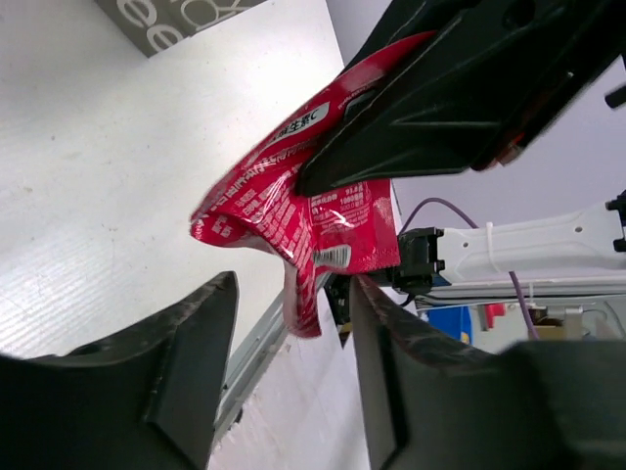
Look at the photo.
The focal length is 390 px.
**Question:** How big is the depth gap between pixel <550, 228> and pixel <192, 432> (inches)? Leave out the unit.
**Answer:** 13.5

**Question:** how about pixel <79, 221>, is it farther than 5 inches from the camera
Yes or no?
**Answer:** Yes.

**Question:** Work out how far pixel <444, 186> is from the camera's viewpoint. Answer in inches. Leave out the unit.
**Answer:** 30.8

